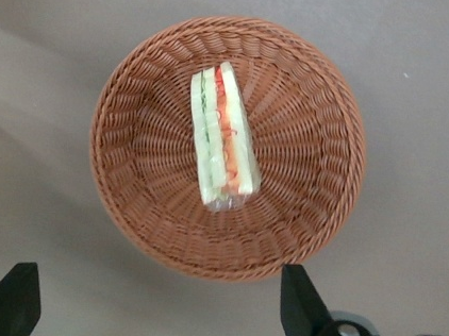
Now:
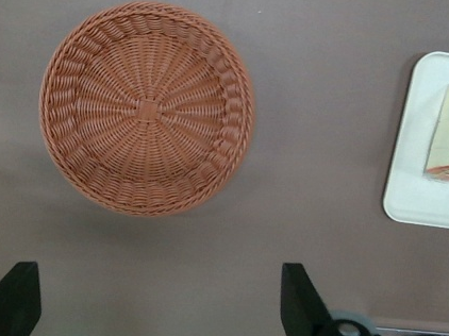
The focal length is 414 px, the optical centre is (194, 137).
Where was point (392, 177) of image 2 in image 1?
out of view
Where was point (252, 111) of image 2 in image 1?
[353, 200]
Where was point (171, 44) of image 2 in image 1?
[280, 80]
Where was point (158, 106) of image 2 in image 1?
hidden
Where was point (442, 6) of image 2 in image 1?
out of view
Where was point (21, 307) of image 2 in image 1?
on the gripper
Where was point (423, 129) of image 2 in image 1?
out of view
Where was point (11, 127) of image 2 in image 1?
[58, 110]
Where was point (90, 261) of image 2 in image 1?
[100, 283]
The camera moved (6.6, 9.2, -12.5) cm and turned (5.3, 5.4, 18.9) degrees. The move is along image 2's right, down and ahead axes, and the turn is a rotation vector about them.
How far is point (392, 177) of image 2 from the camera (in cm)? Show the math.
Match in image 1: out of view, so can't triangulate
Depth by eye ≈ 63.9 cm
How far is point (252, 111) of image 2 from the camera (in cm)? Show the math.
Match in image 1: (353, 200)
Lens distortion: small
Without the rotation = (353, 200) rotated by (-5.3, -5.4, -18.9) degrees = (330, 188)
Parallax in x = 330 - 252 = 78 px
Pixels from centre = 330 - 194 = 136 px
Depth = (focal length × move right - pixels from centre × move ahead) / parallax = (414 × 6.6 - 136 × (-12.5)) / 78 = (2732.4 - (-1700)) / 78 = 4432.4 / 78 = 56.8 cm
